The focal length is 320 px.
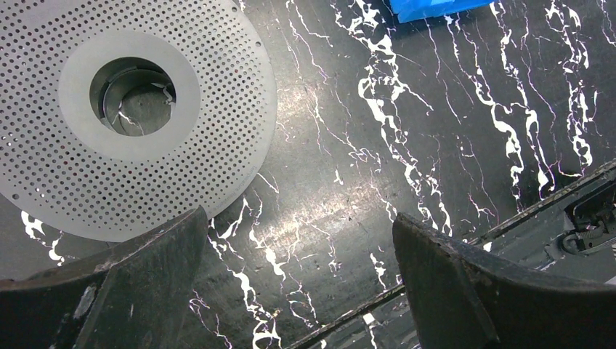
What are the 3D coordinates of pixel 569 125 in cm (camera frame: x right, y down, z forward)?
(34.2, -6.7, 39.6)

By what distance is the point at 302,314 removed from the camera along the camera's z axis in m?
0.31

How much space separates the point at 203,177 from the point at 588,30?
0.52 metres

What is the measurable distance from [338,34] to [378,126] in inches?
4.05

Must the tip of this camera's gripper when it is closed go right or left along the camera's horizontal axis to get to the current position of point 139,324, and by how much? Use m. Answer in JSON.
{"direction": "left", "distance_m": 0.045}

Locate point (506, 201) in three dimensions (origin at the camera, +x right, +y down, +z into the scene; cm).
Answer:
(24.4, 2.8, 37.1)

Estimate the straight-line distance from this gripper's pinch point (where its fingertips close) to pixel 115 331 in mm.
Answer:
87

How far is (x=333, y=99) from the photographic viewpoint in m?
0.32

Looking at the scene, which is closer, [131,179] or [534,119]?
[131,179]

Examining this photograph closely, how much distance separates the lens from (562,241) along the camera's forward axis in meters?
0.39

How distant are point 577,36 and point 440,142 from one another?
0.25 m

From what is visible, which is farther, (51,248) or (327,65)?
(327,65)

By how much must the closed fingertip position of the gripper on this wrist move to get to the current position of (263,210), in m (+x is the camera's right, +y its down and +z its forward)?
(-0.035, 0.014, 0.151)

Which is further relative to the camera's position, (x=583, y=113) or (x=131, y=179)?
(x=583, y=113)

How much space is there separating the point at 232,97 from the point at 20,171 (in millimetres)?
143

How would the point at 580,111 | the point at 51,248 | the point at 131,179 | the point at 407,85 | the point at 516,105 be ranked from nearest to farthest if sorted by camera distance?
the point at 131,179 < the point at 51,248 < the point at 407,85 < the point at 516,105 < the point at 580,111

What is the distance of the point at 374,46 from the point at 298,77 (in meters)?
0.09

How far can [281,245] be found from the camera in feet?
1.00

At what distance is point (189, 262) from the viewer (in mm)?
129

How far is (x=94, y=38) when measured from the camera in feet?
0.68

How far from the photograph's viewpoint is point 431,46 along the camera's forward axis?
0.35 metres

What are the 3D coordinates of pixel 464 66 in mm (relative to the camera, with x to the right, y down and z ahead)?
(186, -127, 358)

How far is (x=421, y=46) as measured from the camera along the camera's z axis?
34.4 centimetres

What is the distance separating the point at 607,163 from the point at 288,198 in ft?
1.42

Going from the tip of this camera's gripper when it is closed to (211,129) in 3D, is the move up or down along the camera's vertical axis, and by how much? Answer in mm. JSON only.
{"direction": "up", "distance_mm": 52}

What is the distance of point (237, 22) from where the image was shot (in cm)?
22.9

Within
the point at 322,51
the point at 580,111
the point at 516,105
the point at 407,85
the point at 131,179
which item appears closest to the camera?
the point at 131,179
